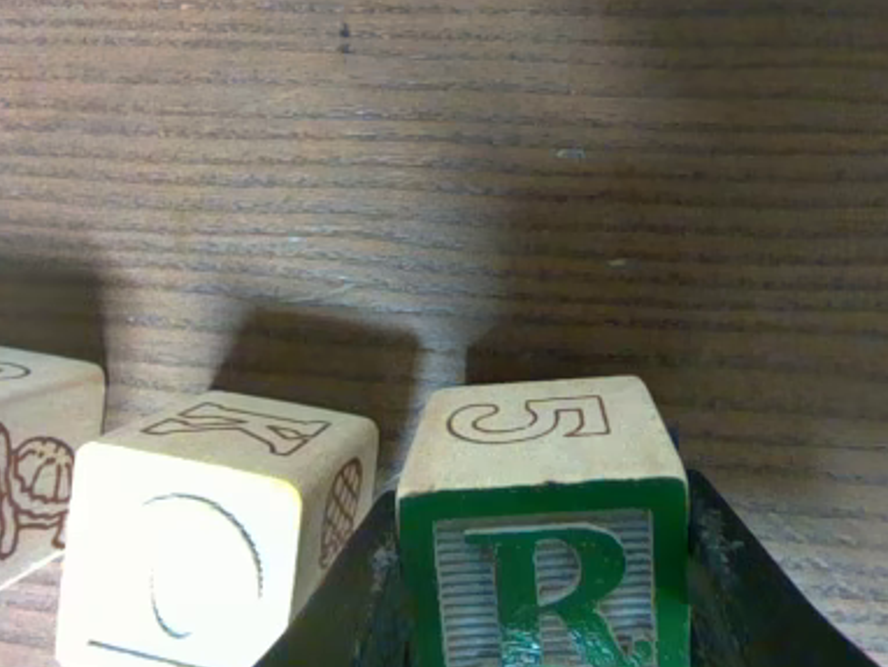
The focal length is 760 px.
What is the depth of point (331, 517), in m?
0.097
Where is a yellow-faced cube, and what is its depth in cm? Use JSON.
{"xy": [228, 489], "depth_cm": 8.9}
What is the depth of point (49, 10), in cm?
12.0
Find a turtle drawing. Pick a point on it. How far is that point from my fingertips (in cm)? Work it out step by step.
Where the fingertips would meet: pixel (521, 552), depth ≈ 9.5 cm
Turtle drawing: pixel (26, 486), depth ≈ 10.6 cm
Forward = object depth − fingertip depth = 10.6 − 9.5 = 1.1 cm
Right of the fingertips ≈ -7.0 cm
Down from the fingertips ≈ -0.5 cm
Total distance = √(forward² + right² + down²) = √(1.1² + (-7.0)² + (-0.5)²) = 7.1 cm
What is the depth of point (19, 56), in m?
0.121
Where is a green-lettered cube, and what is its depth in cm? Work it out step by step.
Pixel: (542, 498)
Edges: (401, 541), (684, 536)
Span in the image = √((684 − 401)² + (541 − 536)²) = 283 px
Actual span ≈ 2.9 cm
Distance from the camera = focal length × actual span ÷ span in the image = 760 × 2.9 ÷ 283 = 7.8 cm
